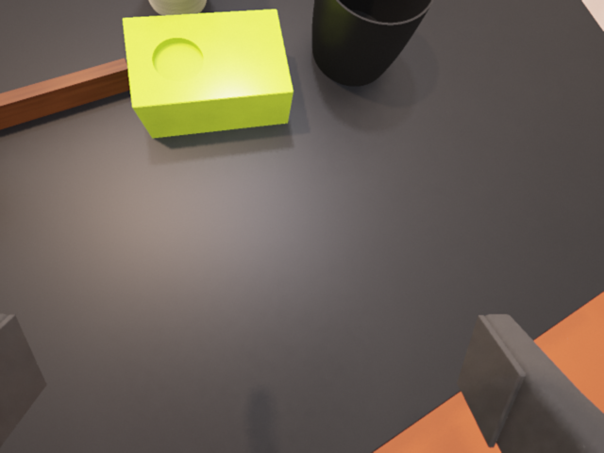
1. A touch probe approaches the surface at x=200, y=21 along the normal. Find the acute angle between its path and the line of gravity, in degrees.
0
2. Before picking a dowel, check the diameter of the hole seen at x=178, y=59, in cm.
3
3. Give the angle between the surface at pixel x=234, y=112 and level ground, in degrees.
90
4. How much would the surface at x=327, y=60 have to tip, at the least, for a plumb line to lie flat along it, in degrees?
7
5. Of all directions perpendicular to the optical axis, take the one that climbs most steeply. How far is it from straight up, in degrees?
76
